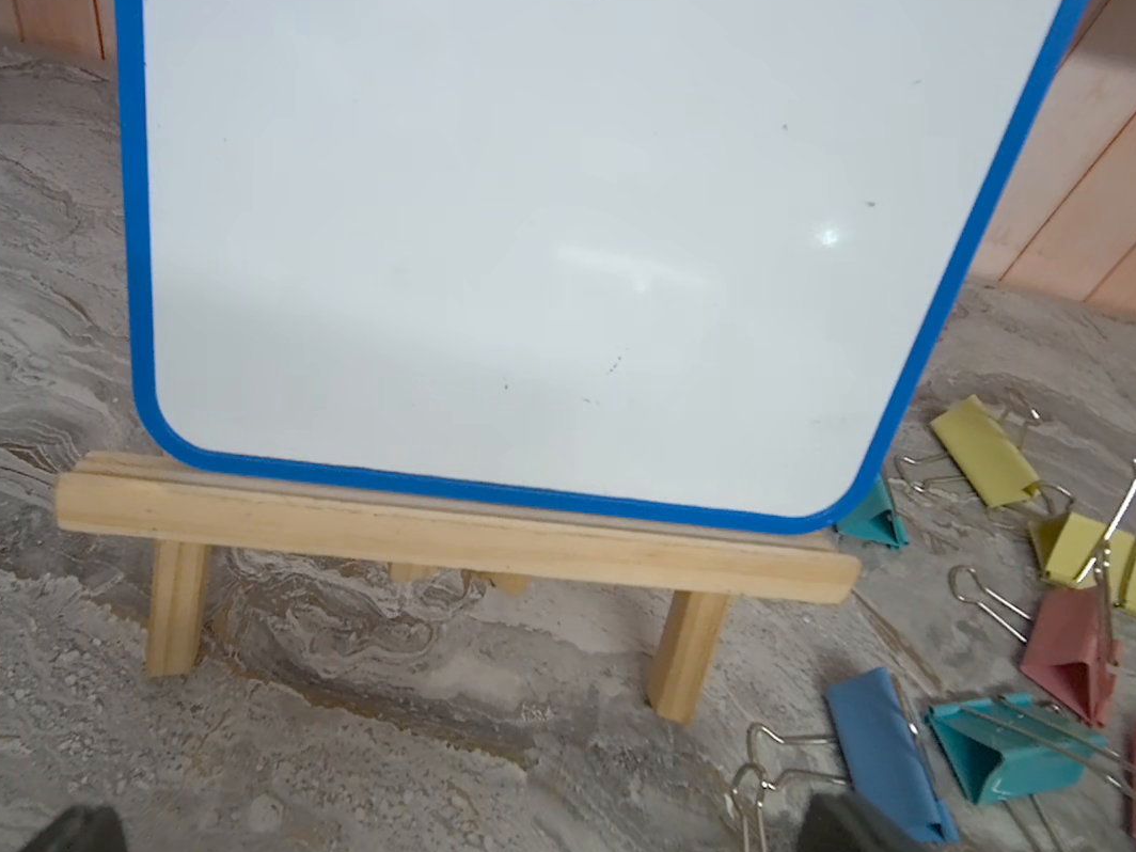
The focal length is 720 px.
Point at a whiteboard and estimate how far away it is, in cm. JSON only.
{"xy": [590, 58], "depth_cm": 16.0}
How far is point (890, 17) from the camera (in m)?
0.16
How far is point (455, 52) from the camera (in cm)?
15.7
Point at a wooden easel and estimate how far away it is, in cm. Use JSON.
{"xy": [150, 498], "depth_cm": 18.4}
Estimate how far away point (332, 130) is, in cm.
16.2
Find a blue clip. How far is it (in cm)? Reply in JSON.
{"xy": [1004, 746], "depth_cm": 26.3}
